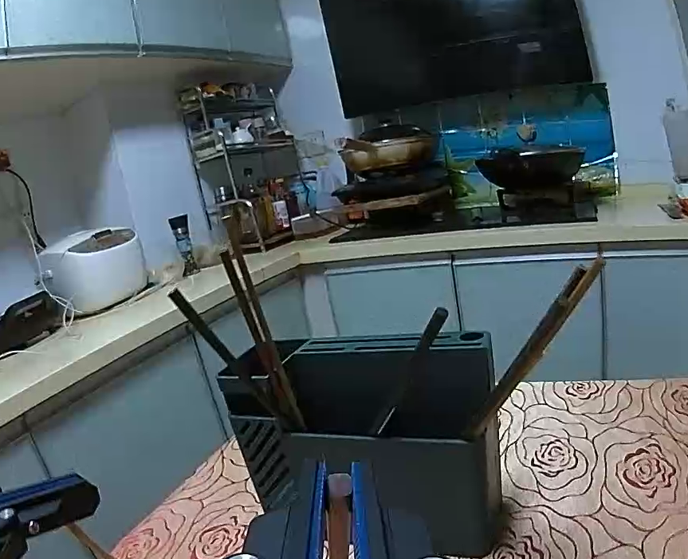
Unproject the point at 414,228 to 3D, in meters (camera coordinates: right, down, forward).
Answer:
(0.188, -0.139, 1.314)

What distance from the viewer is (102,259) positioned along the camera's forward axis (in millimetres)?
1142

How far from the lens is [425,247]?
3.981 ft

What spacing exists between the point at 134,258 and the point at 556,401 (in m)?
1.100

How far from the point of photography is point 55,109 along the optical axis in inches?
52.61

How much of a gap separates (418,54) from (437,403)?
1420 mm

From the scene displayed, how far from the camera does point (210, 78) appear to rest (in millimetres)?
1583

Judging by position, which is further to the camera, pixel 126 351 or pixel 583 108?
pixel 583 108

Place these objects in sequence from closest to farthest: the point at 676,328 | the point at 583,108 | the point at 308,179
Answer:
the point at 676,328 < the point at 583,108 < the point at 308,179

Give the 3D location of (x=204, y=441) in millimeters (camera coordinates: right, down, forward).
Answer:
(-310, 351, 1011)

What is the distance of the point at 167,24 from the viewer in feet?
4.143

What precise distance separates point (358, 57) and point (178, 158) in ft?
2.255

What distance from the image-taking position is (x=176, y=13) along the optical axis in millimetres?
1290

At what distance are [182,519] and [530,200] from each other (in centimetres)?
125.3

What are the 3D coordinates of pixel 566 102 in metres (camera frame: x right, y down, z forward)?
(0.716, -0.601, 1.420)

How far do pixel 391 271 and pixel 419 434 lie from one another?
3.019ft

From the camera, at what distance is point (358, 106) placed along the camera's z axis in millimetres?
1634

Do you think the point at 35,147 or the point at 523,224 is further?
the point at 35,147

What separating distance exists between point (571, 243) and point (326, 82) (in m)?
1.152

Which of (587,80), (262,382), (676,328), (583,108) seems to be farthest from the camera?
(583,108)

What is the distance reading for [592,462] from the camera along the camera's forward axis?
0.405 metres

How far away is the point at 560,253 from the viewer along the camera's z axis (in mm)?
1058
